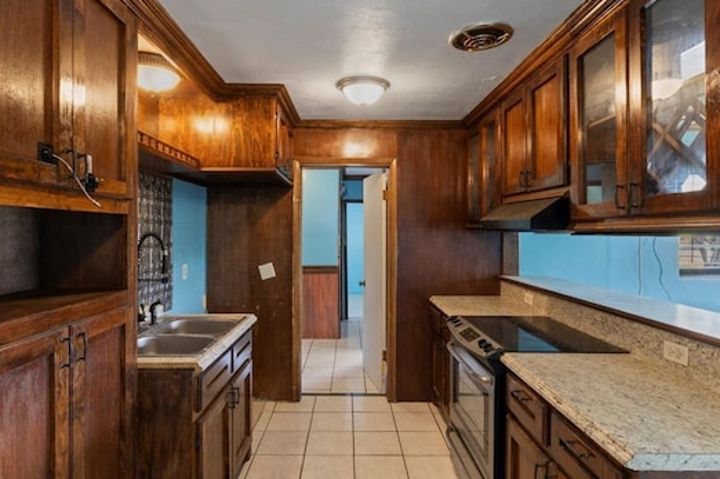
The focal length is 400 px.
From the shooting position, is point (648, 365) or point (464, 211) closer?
point (648, 365)

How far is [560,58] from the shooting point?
80.2 inches

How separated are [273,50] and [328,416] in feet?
8.63

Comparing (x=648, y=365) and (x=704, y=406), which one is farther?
(x=648, y=365)

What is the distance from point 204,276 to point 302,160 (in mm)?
1272

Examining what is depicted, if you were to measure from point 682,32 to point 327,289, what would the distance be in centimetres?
458

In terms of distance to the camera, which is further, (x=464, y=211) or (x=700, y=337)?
(x=464, y=211)

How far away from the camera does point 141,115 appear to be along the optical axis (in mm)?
2377

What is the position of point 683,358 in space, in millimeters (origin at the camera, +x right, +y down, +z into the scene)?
(1217, 448, 1561)

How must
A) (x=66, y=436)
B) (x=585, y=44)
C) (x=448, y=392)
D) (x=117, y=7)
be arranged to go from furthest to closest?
(x=448, y=392), (x=585, y=44), (x=117, y=7), (x=66, y=436)

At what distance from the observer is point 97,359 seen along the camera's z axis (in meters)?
1.39

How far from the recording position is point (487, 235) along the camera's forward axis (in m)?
3.52

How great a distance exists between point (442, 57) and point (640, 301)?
1677 mm

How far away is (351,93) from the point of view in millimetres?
2560

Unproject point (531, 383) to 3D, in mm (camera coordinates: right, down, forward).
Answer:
(644, 541, 1540)

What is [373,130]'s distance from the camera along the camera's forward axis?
3.47 m

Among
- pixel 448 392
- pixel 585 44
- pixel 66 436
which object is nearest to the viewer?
pixel 66 436

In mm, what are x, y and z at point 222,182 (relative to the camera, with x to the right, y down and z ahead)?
(-1107, -453, 3212)

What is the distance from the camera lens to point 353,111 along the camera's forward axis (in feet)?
10.4

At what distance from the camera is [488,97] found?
9.43ft

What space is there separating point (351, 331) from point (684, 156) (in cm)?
500

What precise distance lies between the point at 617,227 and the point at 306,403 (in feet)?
8.91

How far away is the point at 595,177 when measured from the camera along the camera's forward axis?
1793mm
